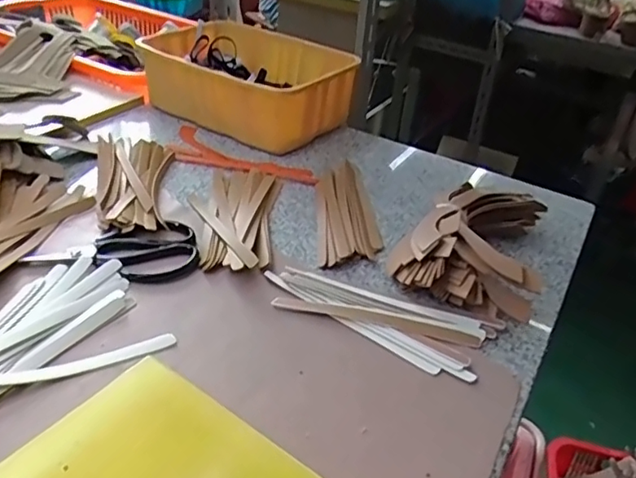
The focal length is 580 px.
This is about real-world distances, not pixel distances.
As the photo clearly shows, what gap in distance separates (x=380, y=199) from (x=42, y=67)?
0.586 m

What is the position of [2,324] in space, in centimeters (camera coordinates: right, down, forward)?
(-28.0, 7.6, 51.2)

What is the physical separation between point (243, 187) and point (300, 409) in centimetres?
34.5

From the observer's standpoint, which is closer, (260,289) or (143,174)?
(260,289)

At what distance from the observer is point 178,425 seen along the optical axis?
413 millimetres

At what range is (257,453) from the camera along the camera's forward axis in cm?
40.7

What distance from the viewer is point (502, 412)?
1.565ft

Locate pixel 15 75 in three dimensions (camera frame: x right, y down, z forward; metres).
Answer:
(-0.465, -0.251, 0.885)

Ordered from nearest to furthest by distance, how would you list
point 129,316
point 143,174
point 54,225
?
point 129,316, point 54,225, point 143,174

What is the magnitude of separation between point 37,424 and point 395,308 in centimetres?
32.5

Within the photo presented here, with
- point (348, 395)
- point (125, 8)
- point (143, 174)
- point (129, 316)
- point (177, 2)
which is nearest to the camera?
point (348, 395)

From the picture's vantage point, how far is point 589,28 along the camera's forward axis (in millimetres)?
1575

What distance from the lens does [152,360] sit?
1.530 feet

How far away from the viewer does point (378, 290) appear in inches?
23.51

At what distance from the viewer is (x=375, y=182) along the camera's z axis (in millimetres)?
791

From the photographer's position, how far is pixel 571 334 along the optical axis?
165.3 cm

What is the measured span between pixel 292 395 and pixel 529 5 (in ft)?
5.241

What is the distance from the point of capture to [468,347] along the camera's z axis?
534mm

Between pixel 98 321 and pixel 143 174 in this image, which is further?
pixel 143 174

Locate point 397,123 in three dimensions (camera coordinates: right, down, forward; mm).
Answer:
(261, -377, 1884)

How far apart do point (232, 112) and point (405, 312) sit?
41.6cm

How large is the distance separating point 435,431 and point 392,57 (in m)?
1.506

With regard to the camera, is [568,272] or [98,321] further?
[568,272]
